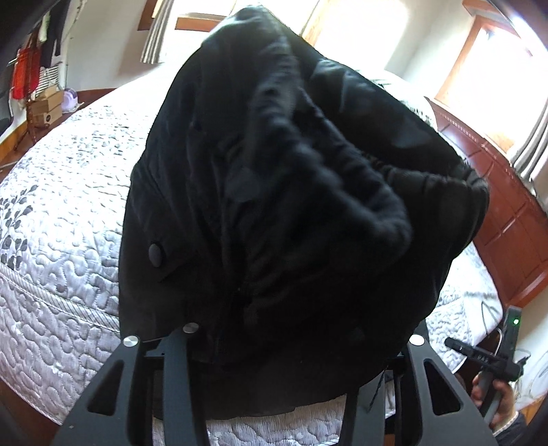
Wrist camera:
> In this photo, does point x=121, y=190 lie less than 200 mm from the point the shot was taken from?
no
> In this photo, does point x=103, y=216 lie less than 440 mm from the point the shot was taken from?
yes
> In this photo, does point x=119, y=189 lie less than 140 mm from the point the shot was taken from?
no
> In this photo, does point x=127, y=124 lie less than 640 mm from the point the shot was taken from?
yes
> In this photo, does point x=97, y=230 lie less than 500 mm from the point the shot was taken from?
yes
> In this photo, does point x=114, y=237 lie less than 500 mm from the point the shot was taken from?
yes
> Looking at this photo, what's the depth of point x=121, y=162? [millimeters] Roughly is fine.
approximately 308 mm
